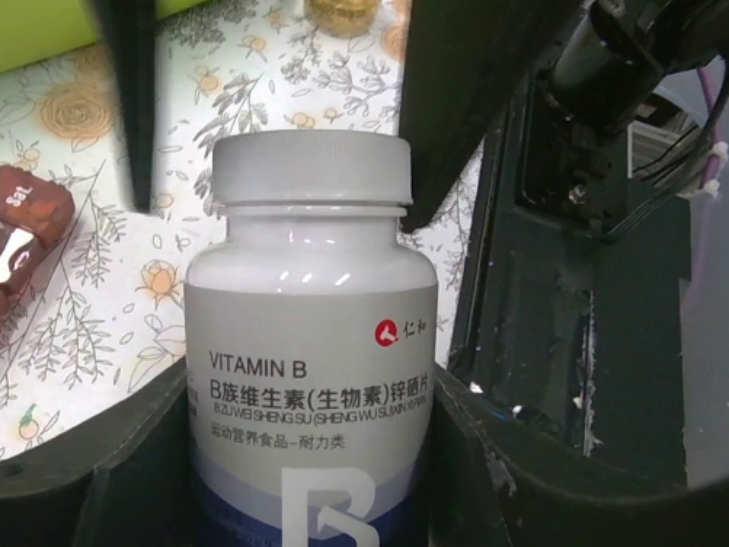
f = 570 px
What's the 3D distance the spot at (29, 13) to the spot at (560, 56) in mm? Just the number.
311

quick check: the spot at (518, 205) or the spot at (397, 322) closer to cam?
spot at (397, 322)

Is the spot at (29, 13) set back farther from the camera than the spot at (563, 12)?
Yes.

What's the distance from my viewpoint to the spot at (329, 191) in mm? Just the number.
95

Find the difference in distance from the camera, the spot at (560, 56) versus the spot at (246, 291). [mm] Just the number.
288

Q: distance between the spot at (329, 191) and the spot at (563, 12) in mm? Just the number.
46

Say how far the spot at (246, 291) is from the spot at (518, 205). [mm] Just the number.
291

